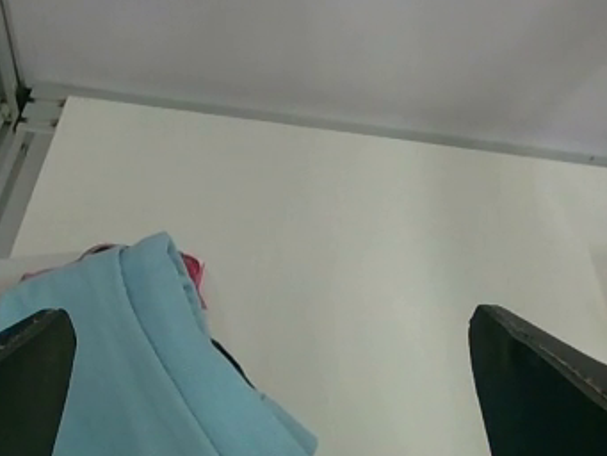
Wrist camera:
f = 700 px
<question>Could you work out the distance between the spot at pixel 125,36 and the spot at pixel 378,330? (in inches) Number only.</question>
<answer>14.4</answer>
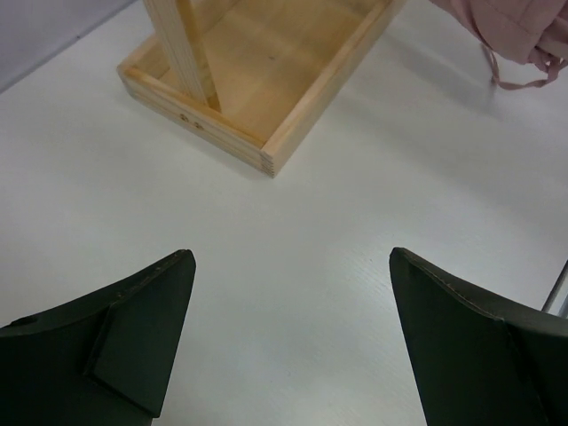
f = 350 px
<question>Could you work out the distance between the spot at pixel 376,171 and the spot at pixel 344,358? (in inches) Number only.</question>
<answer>8.7</answer>
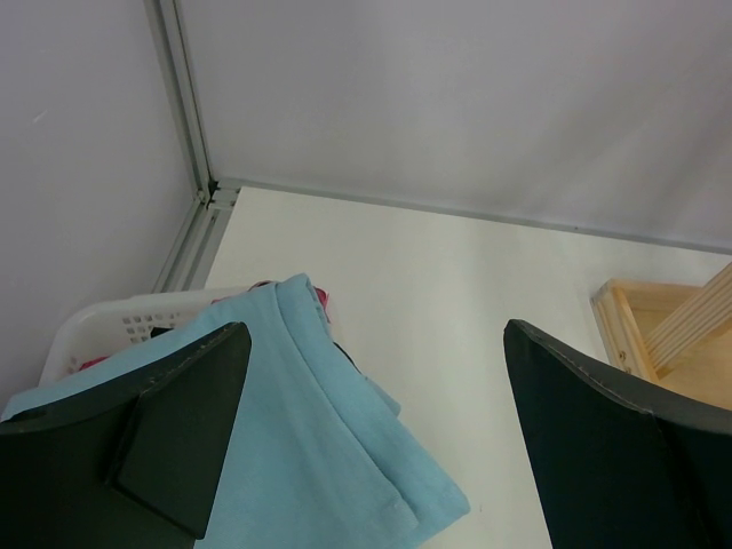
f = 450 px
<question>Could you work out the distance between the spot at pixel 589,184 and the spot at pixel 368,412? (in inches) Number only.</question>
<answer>22.1</answer>
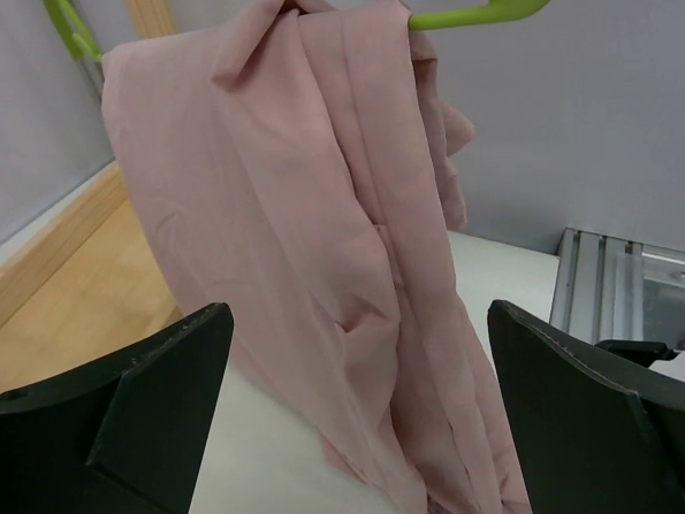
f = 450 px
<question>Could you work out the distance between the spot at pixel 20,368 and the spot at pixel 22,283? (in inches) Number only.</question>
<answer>4.3</answer>
